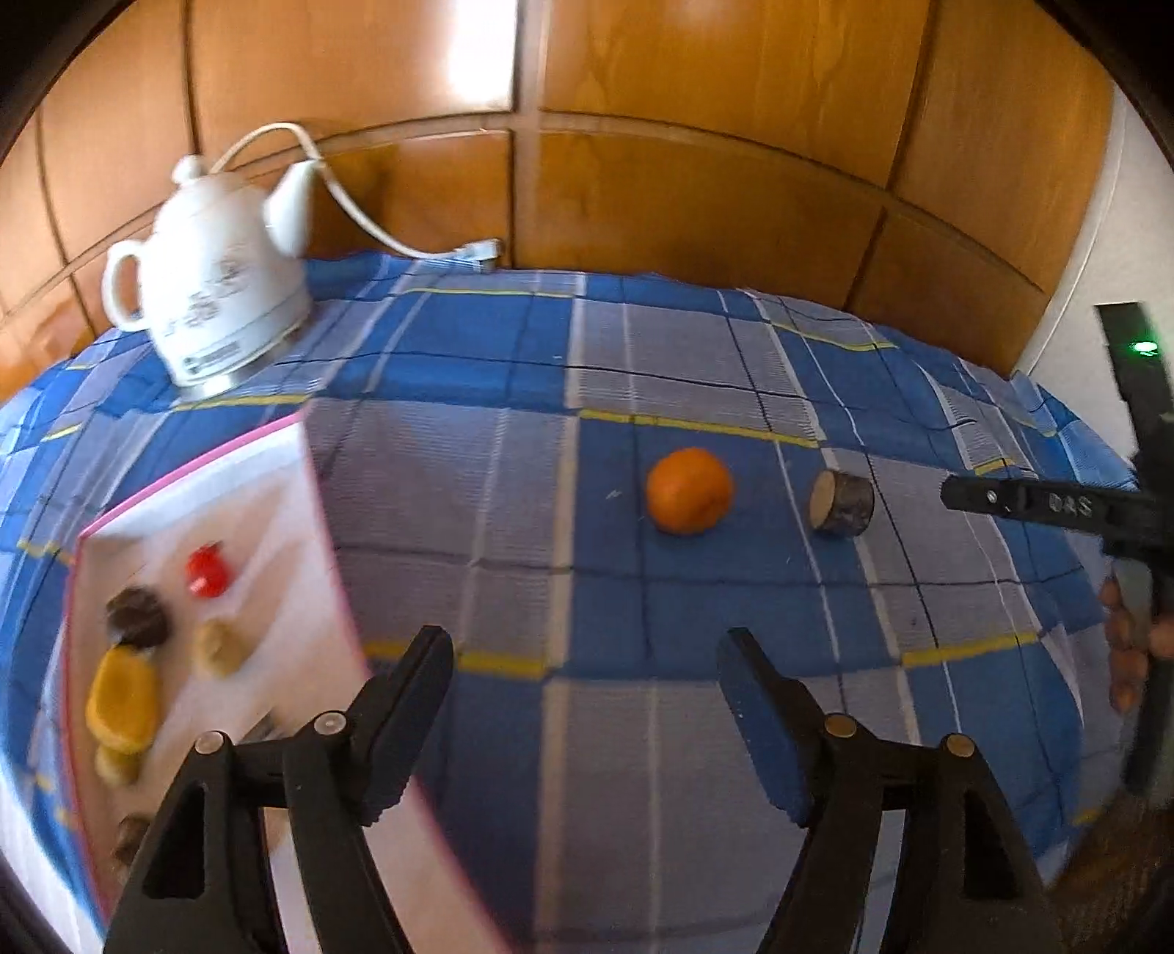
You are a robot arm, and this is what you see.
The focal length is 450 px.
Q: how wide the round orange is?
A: The physical width of the round orange comes out to 4.3 cm.
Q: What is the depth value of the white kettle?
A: The depth of the white kettle is 22.3 cm.
